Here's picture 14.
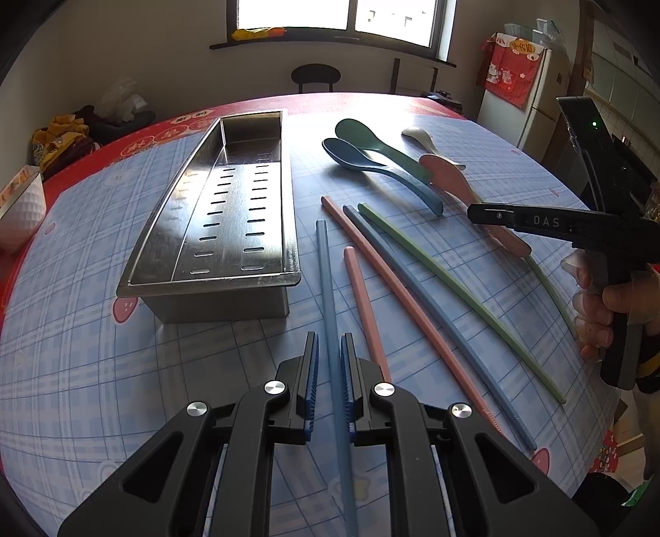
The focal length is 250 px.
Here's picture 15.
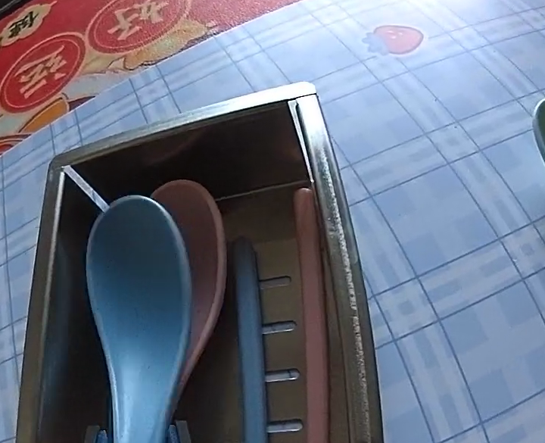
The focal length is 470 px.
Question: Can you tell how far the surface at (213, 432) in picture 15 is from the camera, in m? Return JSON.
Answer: {"answer_m": 0.133}

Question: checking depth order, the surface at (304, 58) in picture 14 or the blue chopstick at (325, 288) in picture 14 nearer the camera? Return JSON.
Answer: {"answer": "blue chopstick at (325, 288) in picture 14"}

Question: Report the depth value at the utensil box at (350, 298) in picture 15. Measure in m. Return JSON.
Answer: {"answer_m": 0.109}

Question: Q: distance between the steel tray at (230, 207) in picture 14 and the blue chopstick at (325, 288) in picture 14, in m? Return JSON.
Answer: {"answer_m": 0.116}

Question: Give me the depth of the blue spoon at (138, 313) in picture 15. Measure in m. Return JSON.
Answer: {"answer_m": 0.133}

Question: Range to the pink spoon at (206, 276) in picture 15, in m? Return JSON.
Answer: {"answer_m": 0.148}

